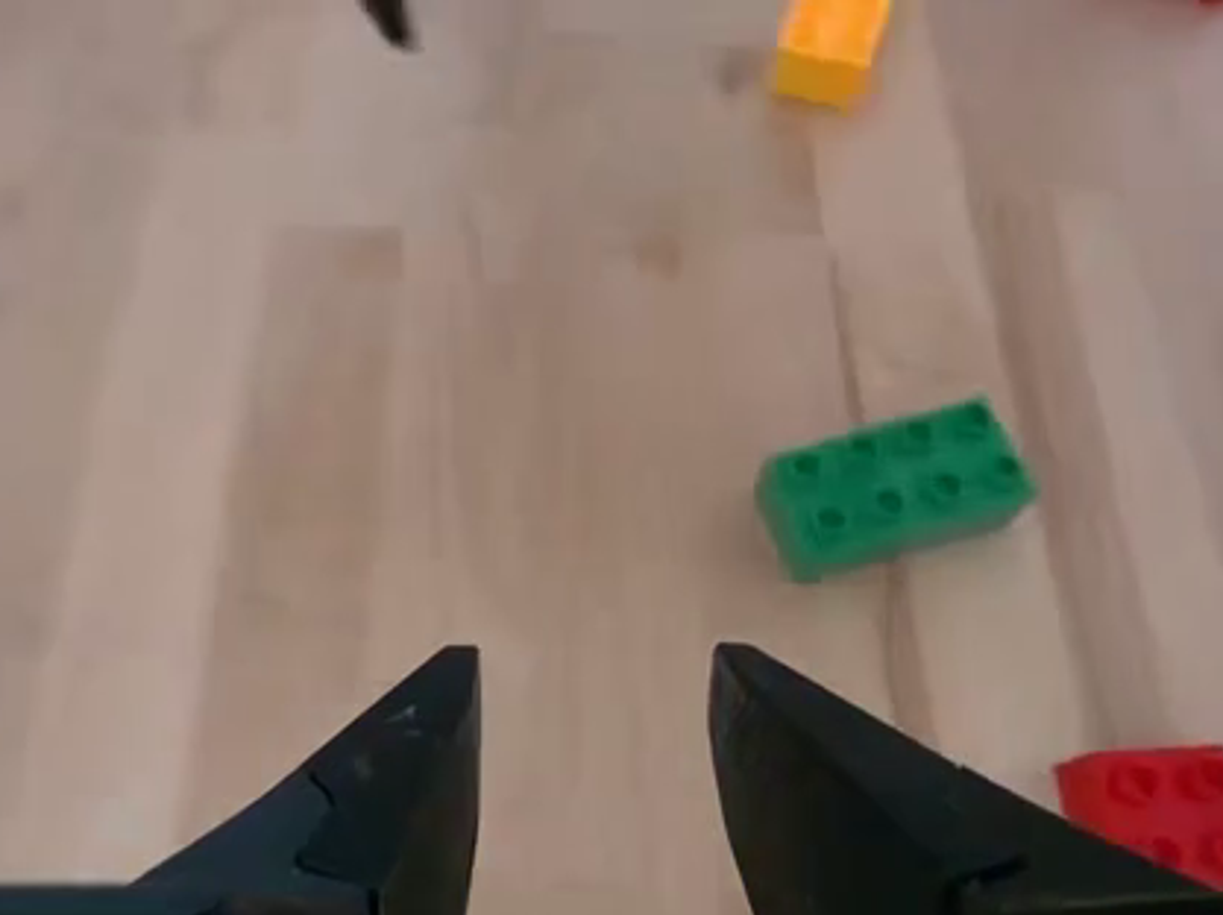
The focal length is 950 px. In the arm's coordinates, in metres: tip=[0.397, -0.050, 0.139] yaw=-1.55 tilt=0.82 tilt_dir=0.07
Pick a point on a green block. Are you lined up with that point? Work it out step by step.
Green block: at (893, 485)
Where the gripper would land, going straight down: (579, 873)
Offset right in the picture: about 0.085 m
Offset up in the picture: about 0.092 m
Picture right, in the arm's axes = (cos(yaw), sin(yaw)) = (cos(-1.55), sin(-1.55)) = (0.021, -1.000)
Picture up, in the arm's axes = (-sin(yaw), cos(yaw)) = (1.000, 0.021)
Move = offset right * picture right + offset up * picture up = 0.085 * (0.021, -1.000) + 0.092 * (1.000, 0.021) = (0.094, -0.083) m
New position = tip + move = (0.397, -0.050) + (0.094, -0.083) = (0.491, -0.133) m
Length of the move = sqrt(0.094^2 + (-0.083)^2) = 0.125 m
Lined up (within 0.02 m)? 0.125 >= 0.02, so no
